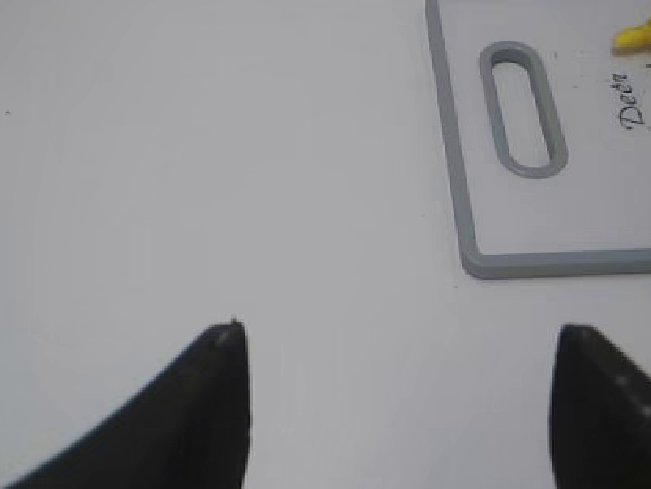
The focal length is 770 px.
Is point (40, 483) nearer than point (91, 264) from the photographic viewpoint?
Yes

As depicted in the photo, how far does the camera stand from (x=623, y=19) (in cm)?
48.6

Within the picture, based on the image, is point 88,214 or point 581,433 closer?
point 581,433

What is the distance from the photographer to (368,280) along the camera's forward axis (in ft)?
1.296

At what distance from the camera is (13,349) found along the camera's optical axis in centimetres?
38.6

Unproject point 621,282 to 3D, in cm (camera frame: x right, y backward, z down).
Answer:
(15.0, -38.5, 1.9)

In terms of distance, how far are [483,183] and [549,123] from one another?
60mm

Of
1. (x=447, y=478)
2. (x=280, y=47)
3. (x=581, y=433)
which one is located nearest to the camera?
(x=581, y=433)

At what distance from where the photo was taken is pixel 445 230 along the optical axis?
409 mm

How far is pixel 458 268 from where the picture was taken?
39.6 centimetres

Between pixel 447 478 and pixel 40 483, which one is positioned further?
pixel 447 478

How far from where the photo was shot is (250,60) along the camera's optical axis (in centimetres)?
49.1

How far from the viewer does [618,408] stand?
91 millimetres

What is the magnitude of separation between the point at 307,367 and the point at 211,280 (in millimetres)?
70

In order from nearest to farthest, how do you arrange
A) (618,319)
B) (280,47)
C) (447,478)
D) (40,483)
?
(40,483) < (447,478) < (618,319) < (280,47)

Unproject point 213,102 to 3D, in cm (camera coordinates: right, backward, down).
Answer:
(-6.9, -47.2, -8.7)

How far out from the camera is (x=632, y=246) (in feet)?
1.277

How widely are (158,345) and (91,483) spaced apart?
0.310 m

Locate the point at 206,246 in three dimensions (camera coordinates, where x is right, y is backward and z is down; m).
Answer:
(-0.062, -0.413, 0.000)

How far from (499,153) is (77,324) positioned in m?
0.238

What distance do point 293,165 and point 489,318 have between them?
0.467 ft

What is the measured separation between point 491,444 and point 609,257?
11.6 centimetres

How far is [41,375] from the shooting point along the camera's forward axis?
0.378 m
